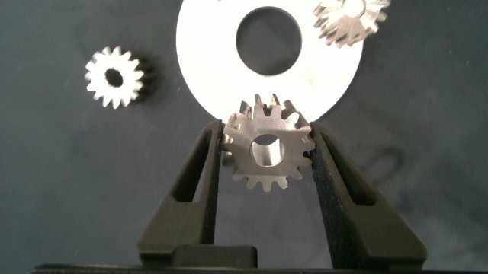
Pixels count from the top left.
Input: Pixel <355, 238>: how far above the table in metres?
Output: 0.140 m.
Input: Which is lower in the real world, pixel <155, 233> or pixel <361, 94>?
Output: Pixel <361, 94>.
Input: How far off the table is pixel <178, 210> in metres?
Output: 0.136 m.
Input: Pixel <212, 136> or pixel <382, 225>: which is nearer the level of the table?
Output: Pixel <212, 136>.
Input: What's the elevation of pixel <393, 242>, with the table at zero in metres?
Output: 0.142 m.
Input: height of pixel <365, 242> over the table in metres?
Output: 0.143 m.
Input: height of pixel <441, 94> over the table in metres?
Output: 0.000 m.
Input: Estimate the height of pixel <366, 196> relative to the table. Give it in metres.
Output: 0.125 m.
